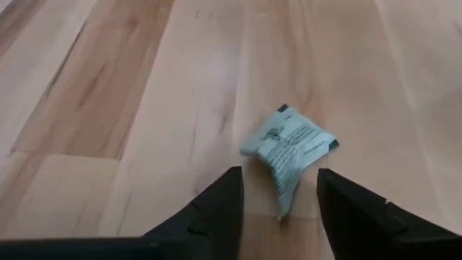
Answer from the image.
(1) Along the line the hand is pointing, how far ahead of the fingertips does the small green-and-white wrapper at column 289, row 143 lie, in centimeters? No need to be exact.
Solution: 1
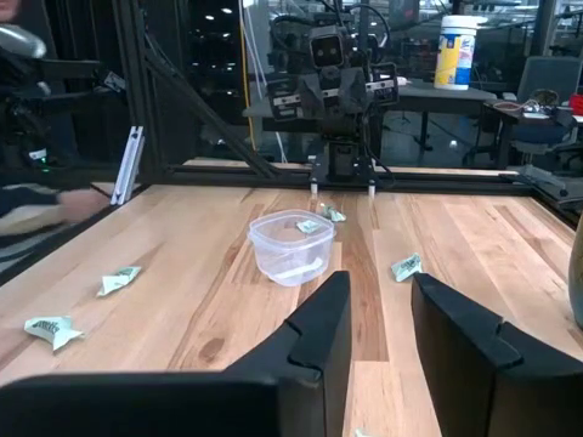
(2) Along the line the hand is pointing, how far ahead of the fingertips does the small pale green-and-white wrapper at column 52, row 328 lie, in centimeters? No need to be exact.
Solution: 19
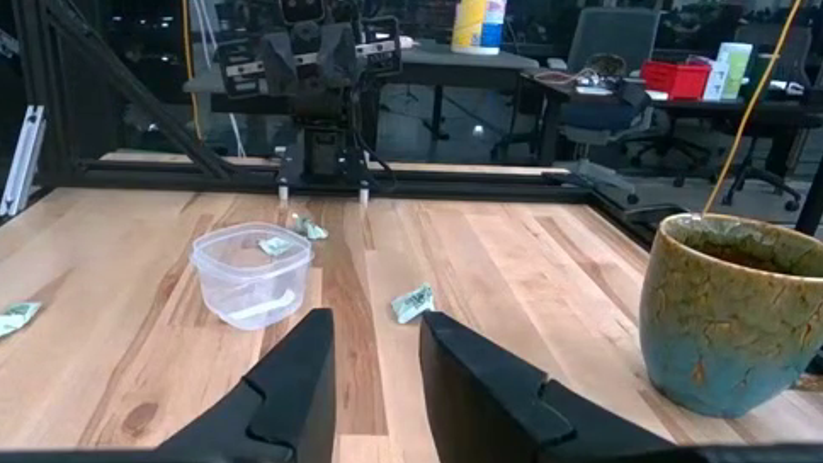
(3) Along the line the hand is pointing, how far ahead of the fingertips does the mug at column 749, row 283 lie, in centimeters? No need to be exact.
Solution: 18
